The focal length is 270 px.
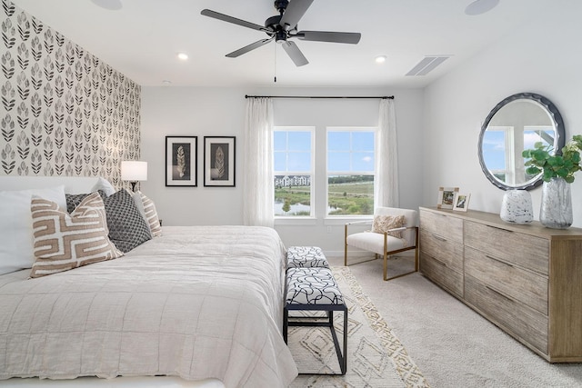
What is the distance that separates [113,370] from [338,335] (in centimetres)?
160

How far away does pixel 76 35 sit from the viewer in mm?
2863

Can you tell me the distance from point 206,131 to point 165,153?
767 millimetres

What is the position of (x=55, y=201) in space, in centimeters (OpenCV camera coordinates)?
(-163, 5, 188)

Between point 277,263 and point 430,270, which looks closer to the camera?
point 277,263

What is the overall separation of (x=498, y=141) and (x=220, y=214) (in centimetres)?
384

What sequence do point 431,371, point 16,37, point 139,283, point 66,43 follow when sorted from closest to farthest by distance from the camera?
point 139,283
point 431,371
point 16,37
point 66,43

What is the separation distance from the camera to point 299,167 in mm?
4562

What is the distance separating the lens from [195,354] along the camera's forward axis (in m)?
1.09

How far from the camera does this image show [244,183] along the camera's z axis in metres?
4.36

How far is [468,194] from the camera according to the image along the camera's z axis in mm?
3148

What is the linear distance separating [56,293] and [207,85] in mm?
3831

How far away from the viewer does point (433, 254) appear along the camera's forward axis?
3.36 meters

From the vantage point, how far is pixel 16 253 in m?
1.60

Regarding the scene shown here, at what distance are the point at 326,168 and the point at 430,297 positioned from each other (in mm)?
2386

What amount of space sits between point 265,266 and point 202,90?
3.64 m

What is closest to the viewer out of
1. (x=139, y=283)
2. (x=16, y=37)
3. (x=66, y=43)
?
(x=139, y=283)

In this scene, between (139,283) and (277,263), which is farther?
(277,263)

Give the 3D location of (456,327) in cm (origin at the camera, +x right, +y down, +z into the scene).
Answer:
(142, 115, 233)

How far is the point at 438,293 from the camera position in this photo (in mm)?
3062

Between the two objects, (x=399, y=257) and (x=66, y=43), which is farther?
(x=399, y=257)

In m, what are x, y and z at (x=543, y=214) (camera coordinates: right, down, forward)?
(1.97, 0.16, 2.12)

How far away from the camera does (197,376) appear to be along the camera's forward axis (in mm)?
1094
